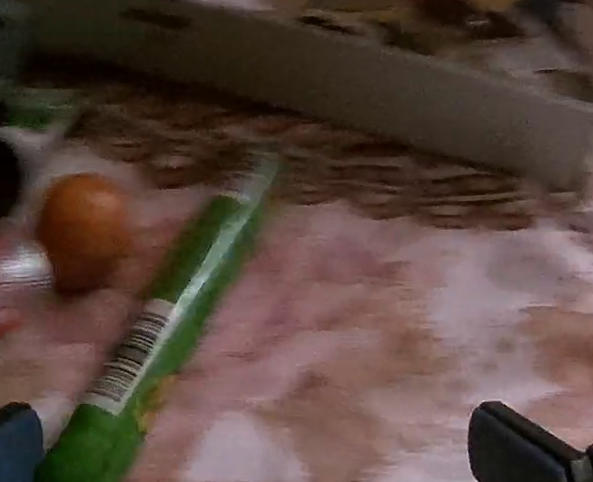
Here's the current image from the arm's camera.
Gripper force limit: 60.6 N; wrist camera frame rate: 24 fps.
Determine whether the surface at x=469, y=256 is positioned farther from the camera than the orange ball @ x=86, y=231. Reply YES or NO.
YES

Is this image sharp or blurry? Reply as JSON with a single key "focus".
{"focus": "blurry"}

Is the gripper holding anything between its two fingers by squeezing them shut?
No, the fingers are apart.

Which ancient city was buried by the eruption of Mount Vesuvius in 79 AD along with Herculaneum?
Pompeii was buried by that eruption.

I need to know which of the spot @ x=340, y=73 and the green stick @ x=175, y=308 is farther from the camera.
The spot @ x=340, y=73 is the more distant one.

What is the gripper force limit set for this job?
60.6 N

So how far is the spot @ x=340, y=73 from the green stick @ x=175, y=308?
About 10.5 centimetres, straight-line.

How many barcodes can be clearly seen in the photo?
There is one barcode clearly visible.

